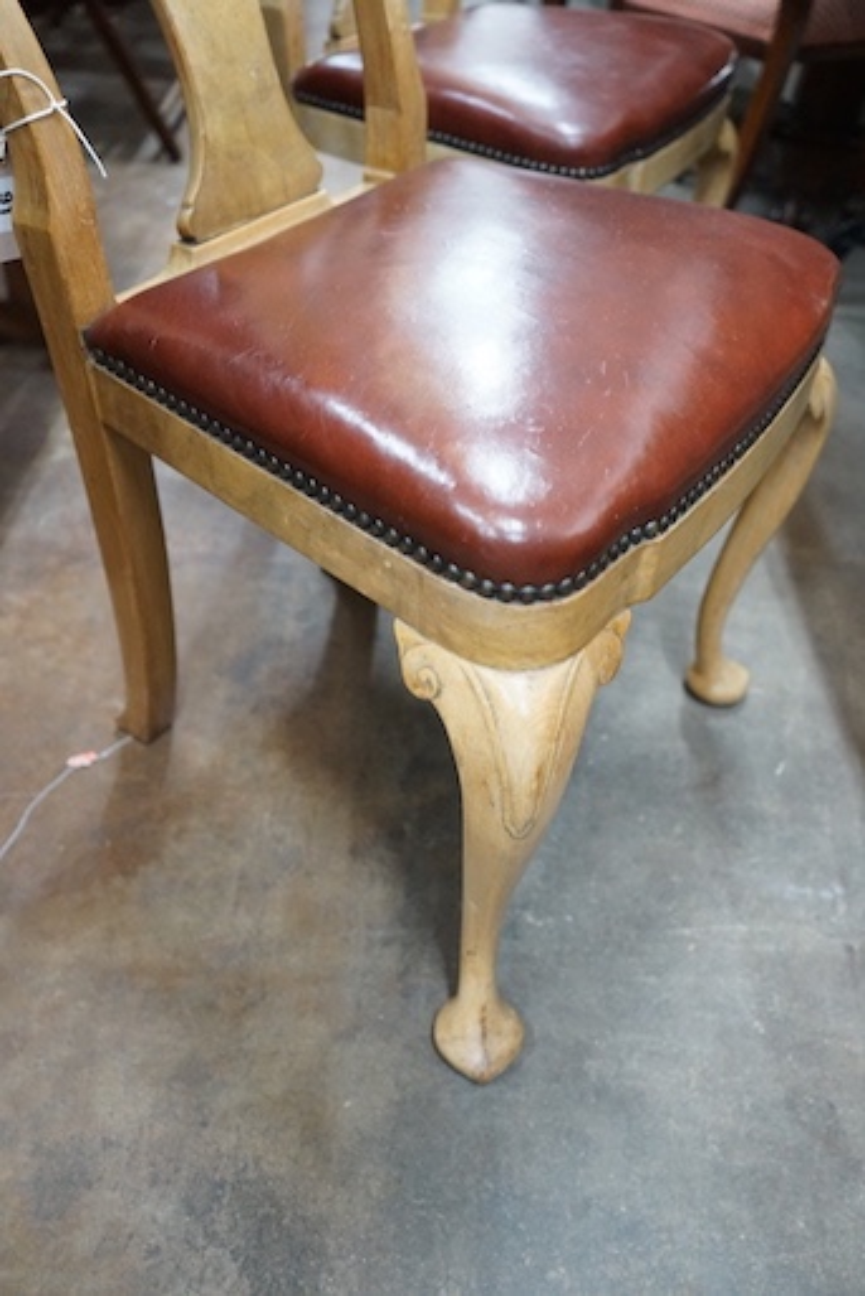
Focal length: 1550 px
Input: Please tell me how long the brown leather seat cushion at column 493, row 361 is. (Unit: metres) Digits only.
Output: 0.57
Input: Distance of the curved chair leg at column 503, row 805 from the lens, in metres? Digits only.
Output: 1.20
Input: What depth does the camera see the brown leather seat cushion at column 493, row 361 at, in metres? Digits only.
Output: 1.21
